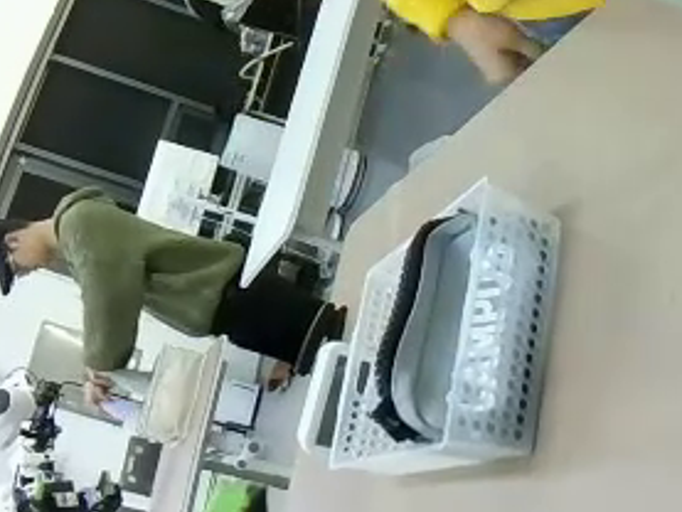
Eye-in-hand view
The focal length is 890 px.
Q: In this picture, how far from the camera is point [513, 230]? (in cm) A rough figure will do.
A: The depth is 67cm.
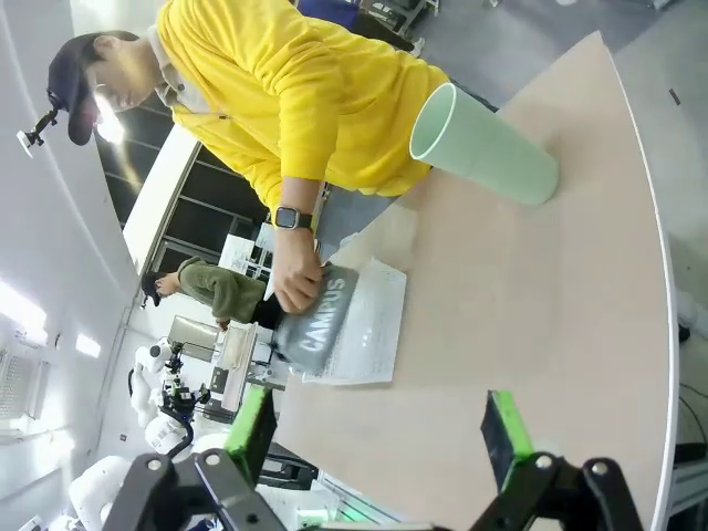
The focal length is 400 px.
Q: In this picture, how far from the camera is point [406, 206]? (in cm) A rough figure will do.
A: The depth is 79cm.
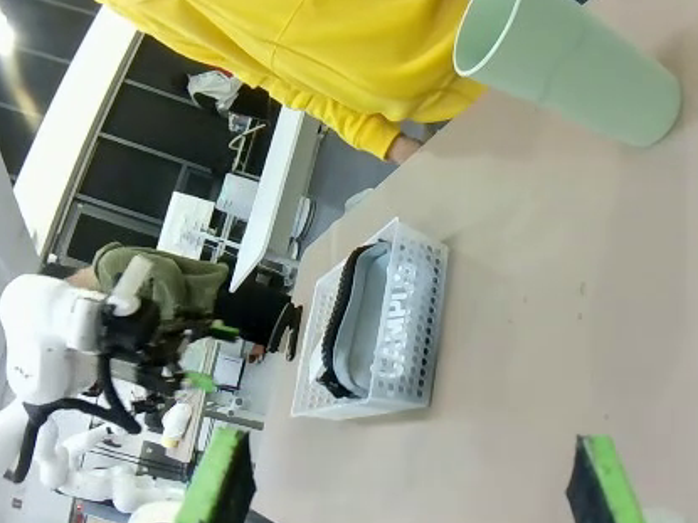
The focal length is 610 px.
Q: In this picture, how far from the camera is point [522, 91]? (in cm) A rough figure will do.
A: The depth is 39cm.
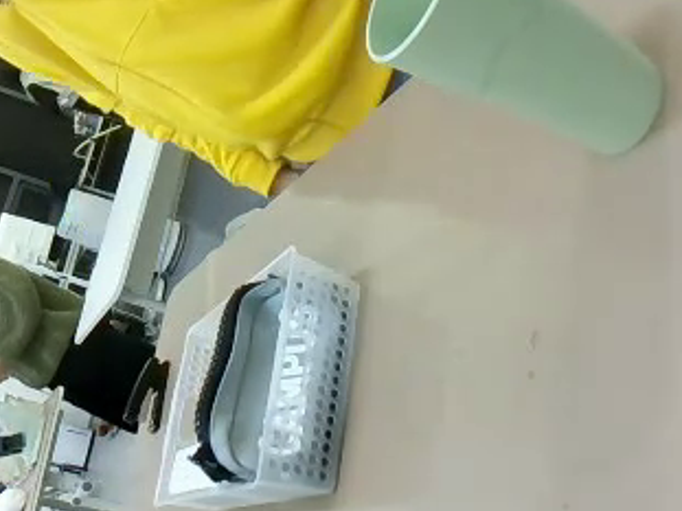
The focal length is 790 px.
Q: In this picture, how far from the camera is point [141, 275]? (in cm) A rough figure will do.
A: The depth is 213cm.
